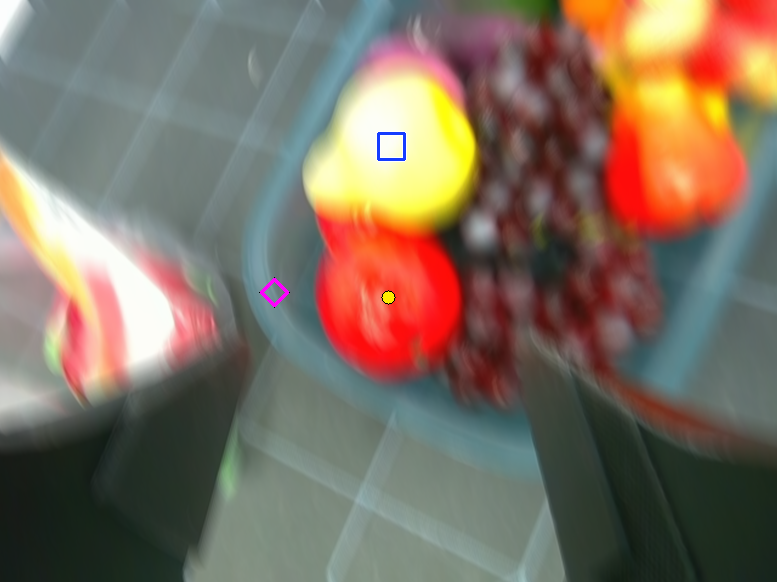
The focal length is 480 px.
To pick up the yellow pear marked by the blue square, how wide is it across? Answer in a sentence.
I'd estimate 2.8 inches.
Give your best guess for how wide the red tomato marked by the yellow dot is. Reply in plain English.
The red tomato marked by the yellow dot: about 3.1 inches.
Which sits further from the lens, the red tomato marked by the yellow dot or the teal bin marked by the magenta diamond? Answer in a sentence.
It would be the teal bin.
